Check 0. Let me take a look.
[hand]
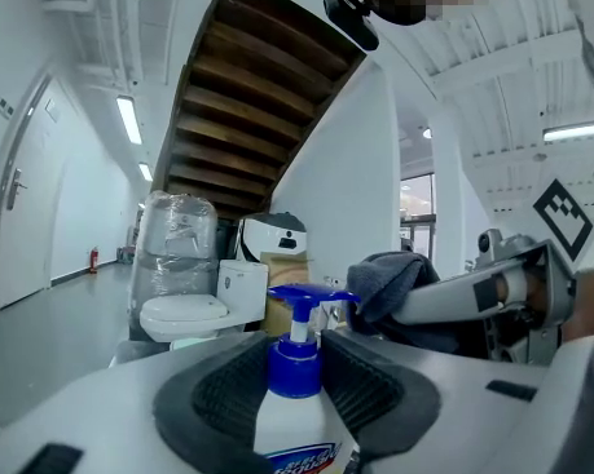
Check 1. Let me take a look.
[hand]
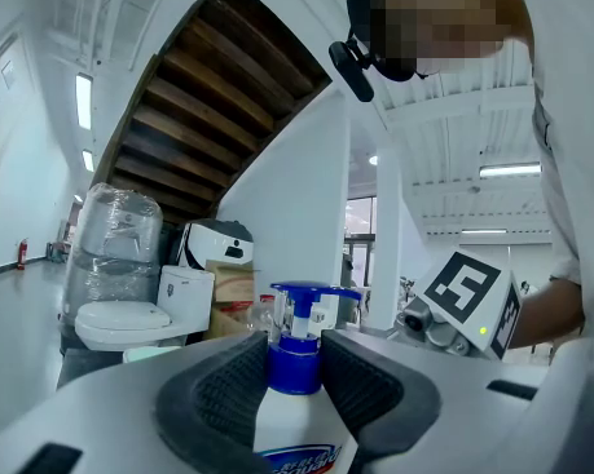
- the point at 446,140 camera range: 1.99 m.
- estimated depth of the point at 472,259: 0.14 m.
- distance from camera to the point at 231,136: 1.66 m.
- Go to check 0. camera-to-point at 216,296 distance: 1.22 m.
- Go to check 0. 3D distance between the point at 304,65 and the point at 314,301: 1.93 m.
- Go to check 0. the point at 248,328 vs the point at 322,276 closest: The point at 248,328.
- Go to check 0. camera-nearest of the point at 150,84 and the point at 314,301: The point at 314,301.
